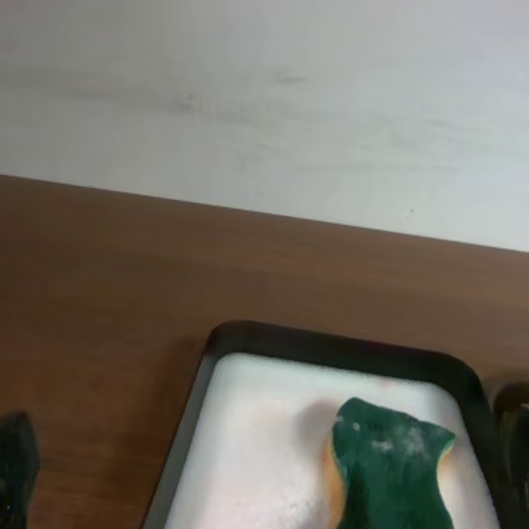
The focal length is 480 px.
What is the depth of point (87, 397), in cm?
31.2
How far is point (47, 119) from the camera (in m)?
0.580
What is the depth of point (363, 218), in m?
0.589
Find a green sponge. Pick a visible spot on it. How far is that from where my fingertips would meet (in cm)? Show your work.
Where the fingertips would meet: pixel (272, 434), depth ≈ 9.5 cm
Green sponge: pixel (384, 450), depth ≈ 26.4 cm
Ahead = object depth − fingertip depth = 26.4 − 9.5 = 16.9 cm
Right of the fingertips ≈ 6.0 cm
Down from the fingertips ≈ 6.9 cm
Distance = √(ahead² + right² + down²) = √(16.9² + 6.0² + 6.9²) = 19.2 cm
